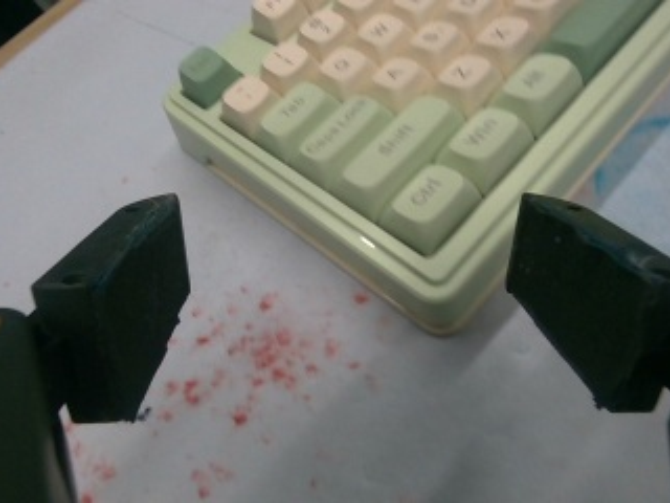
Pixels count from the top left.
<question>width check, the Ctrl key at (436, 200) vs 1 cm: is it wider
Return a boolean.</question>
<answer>True</answer>
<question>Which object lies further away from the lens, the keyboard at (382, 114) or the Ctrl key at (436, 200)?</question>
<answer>keyboard</answer>
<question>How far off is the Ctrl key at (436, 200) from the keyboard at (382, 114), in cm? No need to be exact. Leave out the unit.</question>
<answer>4</answer>
